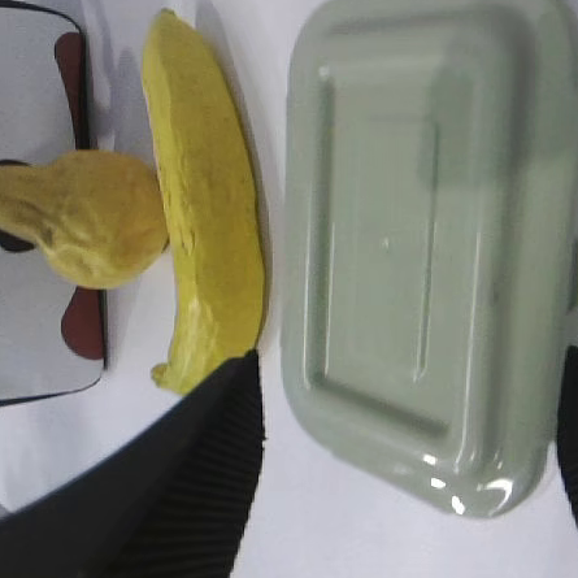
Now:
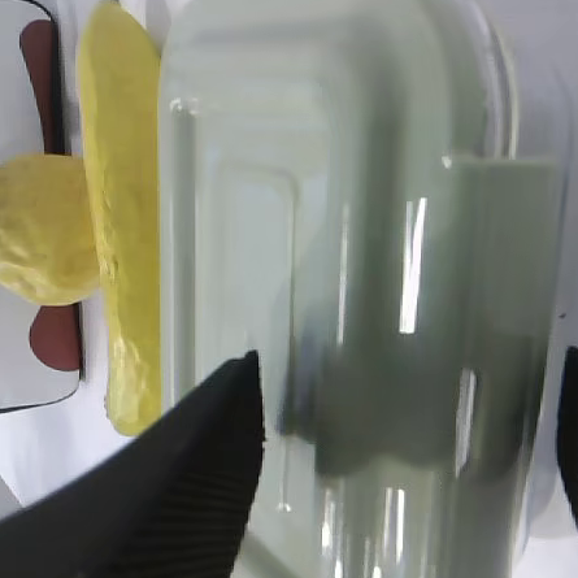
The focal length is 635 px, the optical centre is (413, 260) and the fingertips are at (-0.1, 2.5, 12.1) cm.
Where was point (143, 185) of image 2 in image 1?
[213, 167]
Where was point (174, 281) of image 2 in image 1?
[314, 213]
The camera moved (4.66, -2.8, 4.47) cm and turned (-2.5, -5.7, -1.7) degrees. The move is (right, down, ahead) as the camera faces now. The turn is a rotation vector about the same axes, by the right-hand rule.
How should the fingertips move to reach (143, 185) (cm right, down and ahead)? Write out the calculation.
Same point in image 1: (213, 167)
Lens distortion: small
Without the rotation = (213, 167) rotated by (2.5, 5.7, 1.7) degrees = (283, 136)
Shift in x = 283 - 143 = 140 px
Pixels from centre = 283 - 413 = -130 px
Depth = (focal length * move right - pixels from centre * move ahead) / shift = (635 * 4.66 - (-130) * 4.47) / 140 = (2959.1 - (-581.1)) / 140 = 3540.2 / 140 = 25.3 cm
Right of the camera ≈ -10.6 cm
Down from the camera ≈ -3.0 cm
Offset = (right, down, depth) - fingertips = (-10.6, -3.0, 25.3) - (-0.1, 2.5, 12.1) = (-10.5, -5.5, 13.2) cm
Between the fingers? no
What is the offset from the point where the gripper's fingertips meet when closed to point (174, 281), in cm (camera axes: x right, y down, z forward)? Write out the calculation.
Same point in image 1: (314, 213)
Lens distortion: small
Without the rotation = (314, 213) rotated by (2.5, 5.7, 1.7) degrees = (379, 184)
Shift in x = 379 - 174 = 205 px
Pixels from centre = 379 - 413 = -34 px
Depth = (focal length * move right - pixels from centre * move ahead) / shift = (635 * 4.66 - (-34) * 4.47) / 205 = (2959.1 - (-151.98)) / 205 = 3111.08 / 205 = 15.2 cm
Right of the camera = (x - centre x) * depth / focal length = (174 - 413) * 15.2 / 635 = -5.7 cm
Down from the camera = (y - centre y) * depth / focal length = (281 - 260) * 15.2 / 635 = 0.5 cm
Offset = (right, down, depth) - fingertips = (-5.7, 0.5, 15.2) - (-0.1, 2.5, 12.1) = (-5.6, -2.0, 3.1) cm
Between the fingers? no
